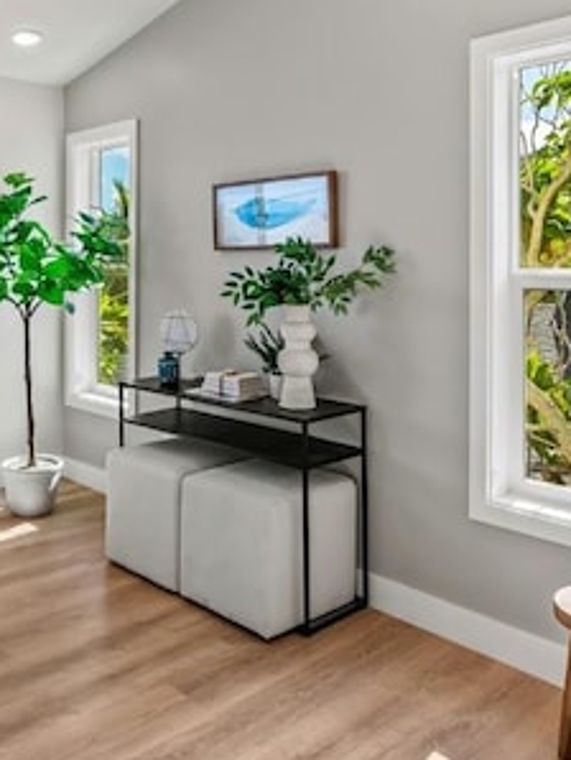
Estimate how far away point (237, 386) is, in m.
3.271
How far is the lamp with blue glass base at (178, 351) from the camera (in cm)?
365.7
